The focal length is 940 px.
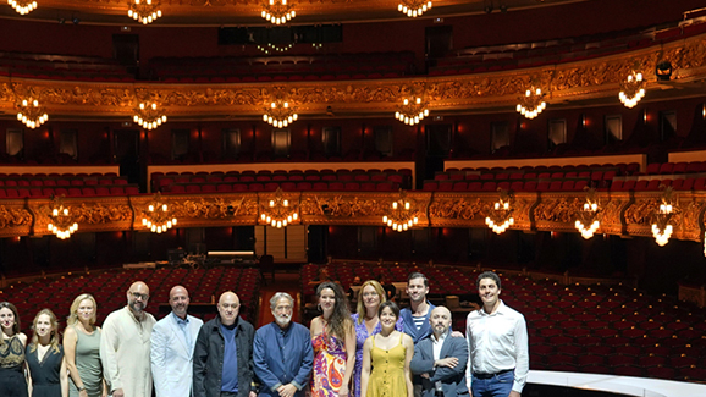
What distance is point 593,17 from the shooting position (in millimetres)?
31185

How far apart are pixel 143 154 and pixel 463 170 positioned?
36.8 feet

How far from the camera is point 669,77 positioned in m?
22.2

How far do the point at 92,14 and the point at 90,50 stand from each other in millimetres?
2198

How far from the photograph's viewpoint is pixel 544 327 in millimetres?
17120

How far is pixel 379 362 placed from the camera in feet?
22.3

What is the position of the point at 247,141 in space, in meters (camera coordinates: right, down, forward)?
(-3.83, -2.06, 34.03)

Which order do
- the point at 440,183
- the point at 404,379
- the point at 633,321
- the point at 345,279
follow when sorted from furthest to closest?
the point at 440,183 → the point at 345,279 → the point at 633,321 → the point at 404,379

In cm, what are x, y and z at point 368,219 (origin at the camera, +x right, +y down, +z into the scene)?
(46, 66, 2973)

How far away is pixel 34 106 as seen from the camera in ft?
92.6

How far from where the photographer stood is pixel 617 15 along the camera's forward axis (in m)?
30.5

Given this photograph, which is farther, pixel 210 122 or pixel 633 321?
pixel 210 122

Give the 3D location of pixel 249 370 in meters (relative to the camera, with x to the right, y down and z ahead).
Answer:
(-0.77, 1.28, 6.90)

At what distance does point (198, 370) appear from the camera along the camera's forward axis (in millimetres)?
6906

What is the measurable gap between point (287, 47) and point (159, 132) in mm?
5556

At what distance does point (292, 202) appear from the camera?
97.8 ft

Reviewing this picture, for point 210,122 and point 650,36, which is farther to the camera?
point 210,122

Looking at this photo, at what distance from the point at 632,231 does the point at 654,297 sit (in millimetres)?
2734

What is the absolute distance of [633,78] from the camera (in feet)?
78.4

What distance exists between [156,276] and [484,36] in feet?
49.9

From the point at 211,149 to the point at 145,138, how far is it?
2.37 meters

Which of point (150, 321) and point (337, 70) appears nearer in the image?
point (150, 321)

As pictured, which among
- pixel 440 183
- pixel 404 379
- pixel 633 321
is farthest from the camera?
pixel 440 183
